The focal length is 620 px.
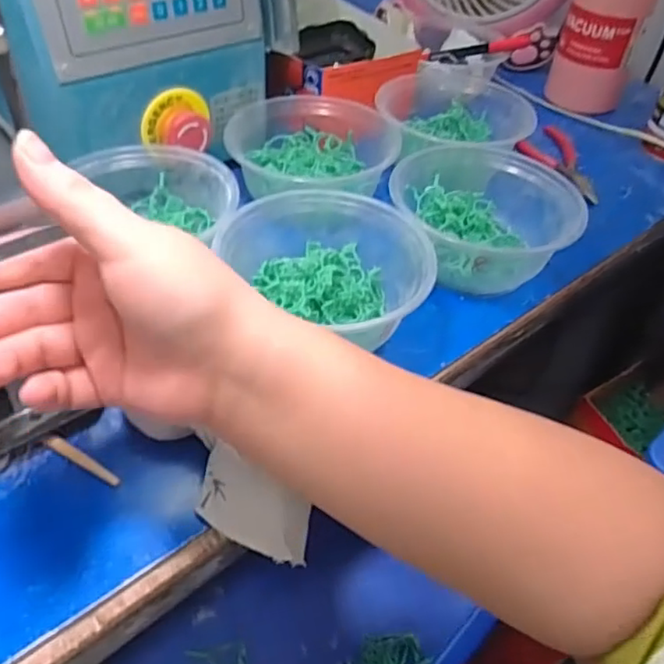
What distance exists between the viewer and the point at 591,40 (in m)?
0.62

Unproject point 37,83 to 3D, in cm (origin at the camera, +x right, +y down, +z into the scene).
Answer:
(-19.2, -16.2, 39.8)

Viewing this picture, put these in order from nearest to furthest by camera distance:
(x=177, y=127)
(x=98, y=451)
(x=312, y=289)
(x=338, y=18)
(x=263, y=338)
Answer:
(x=263, y=338), (x=98, y=451), (x=312, y=289), (x=177, y=127), (x=338, y=18)

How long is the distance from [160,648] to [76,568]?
142 mm

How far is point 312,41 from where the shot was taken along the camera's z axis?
64.6cm

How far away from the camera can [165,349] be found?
8.73 inches

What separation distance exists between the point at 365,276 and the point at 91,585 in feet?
0.80

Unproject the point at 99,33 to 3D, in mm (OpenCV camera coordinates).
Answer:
(-154, -198, 404)

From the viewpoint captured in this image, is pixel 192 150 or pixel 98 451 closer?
pixel 98 451

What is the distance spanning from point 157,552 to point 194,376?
0.13m

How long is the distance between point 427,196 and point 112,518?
0.31 m

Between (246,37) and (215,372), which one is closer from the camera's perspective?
(215,372)

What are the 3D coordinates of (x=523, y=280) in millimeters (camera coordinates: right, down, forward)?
(142, -38, 464)

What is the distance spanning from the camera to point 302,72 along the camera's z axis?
1.792 ft

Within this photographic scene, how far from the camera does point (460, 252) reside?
0.44 m

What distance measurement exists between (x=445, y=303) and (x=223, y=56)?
9.99 inches

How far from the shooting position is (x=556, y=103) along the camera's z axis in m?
0.70

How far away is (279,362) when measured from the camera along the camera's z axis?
0.734 feet

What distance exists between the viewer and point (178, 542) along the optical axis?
0.31 meters

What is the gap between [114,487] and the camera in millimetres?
325

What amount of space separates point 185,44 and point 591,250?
0.35m

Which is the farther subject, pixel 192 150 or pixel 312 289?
pixel 192 150

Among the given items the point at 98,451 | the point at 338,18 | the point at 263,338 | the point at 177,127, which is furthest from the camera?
the point at 338,18
